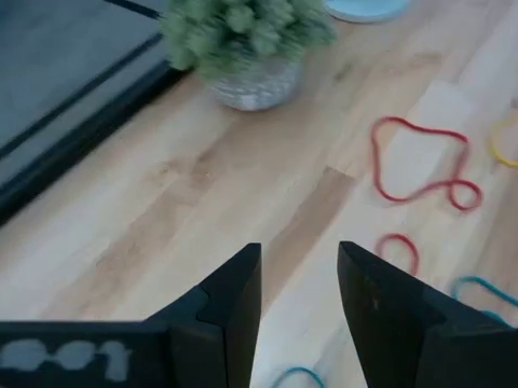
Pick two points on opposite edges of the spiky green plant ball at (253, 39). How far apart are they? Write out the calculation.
Physical size ≈ 13.7 cm
Edges: (166, 39), (334, 39)
Apparent size = 334 − 166 = 168 px
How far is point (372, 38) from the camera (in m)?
0.38
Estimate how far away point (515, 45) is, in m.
0.35
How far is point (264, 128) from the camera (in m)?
0.32
